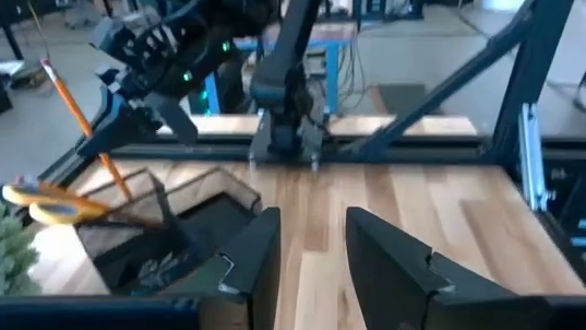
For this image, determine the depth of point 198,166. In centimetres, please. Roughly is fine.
63 centimetres
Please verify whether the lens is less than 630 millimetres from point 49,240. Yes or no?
yes
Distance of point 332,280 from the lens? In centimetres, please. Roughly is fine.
42 centimetres
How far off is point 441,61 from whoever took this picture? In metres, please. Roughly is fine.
3.28 metres
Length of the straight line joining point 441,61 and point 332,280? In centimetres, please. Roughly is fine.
334 centimetres
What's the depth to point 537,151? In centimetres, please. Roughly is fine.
52 centimetres
